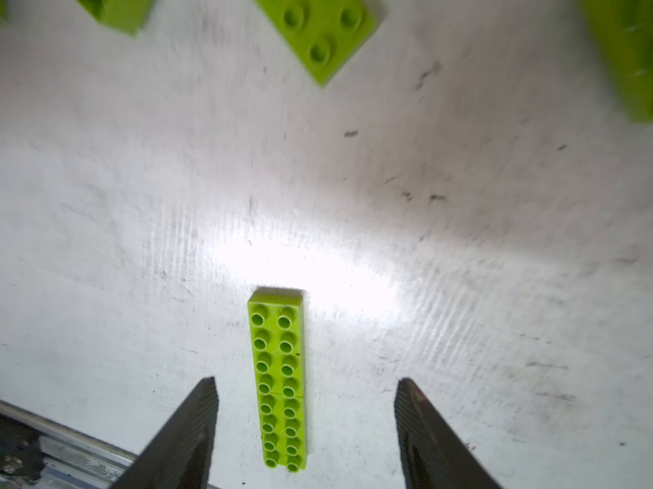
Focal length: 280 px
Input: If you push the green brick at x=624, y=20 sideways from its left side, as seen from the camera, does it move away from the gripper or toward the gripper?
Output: Away from the gripper
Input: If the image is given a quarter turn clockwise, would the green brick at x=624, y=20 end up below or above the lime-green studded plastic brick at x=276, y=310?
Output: Below
